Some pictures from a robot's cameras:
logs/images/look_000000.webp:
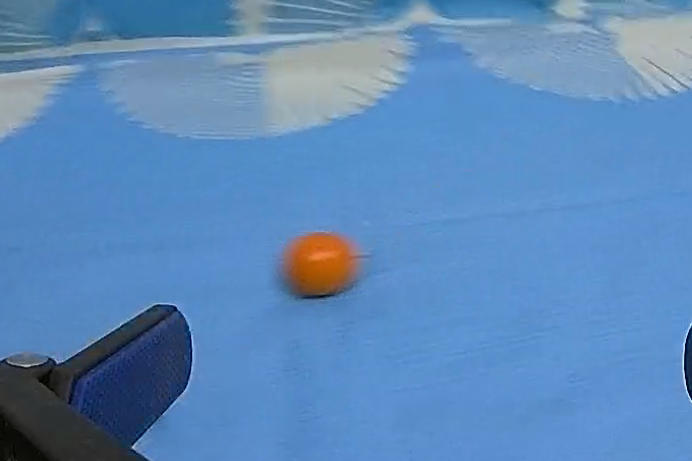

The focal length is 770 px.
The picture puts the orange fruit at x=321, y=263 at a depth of 39.7 cm.
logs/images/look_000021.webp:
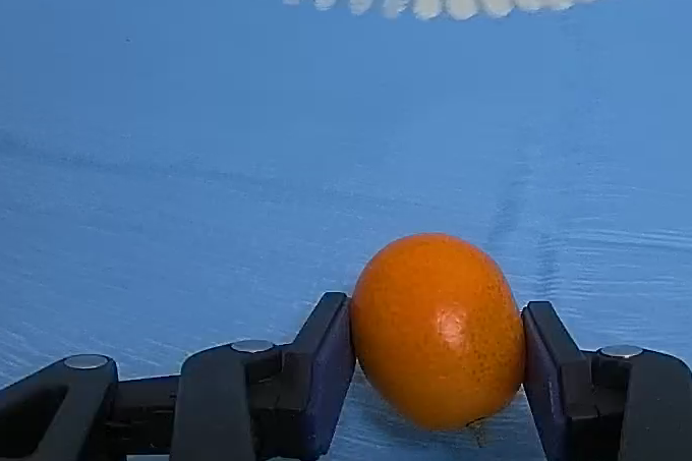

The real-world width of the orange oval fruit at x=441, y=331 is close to 2.9 cm.
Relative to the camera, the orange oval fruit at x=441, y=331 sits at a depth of 12.4 cm.
